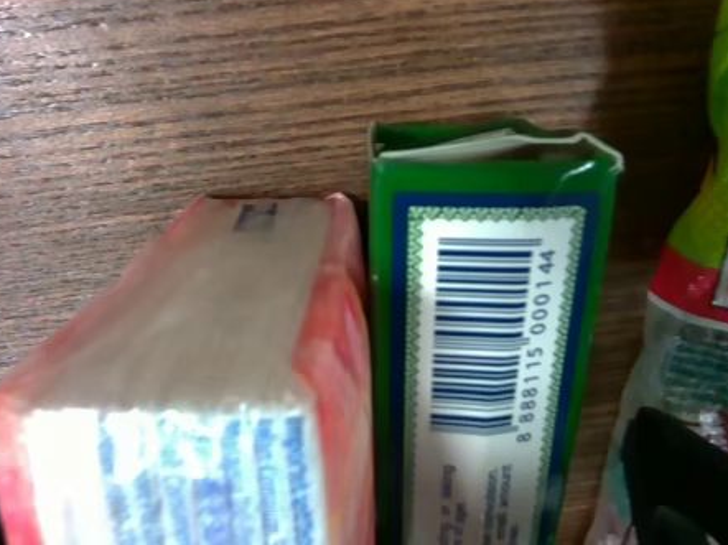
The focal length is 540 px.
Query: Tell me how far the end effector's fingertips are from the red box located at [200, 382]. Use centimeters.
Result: 5.8 centimetres
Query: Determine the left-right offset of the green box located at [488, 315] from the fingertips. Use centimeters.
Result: right 1.2 centimetres
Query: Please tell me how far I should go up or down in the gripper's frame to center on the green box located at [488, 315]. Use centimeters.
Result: up 3.6 centimetres
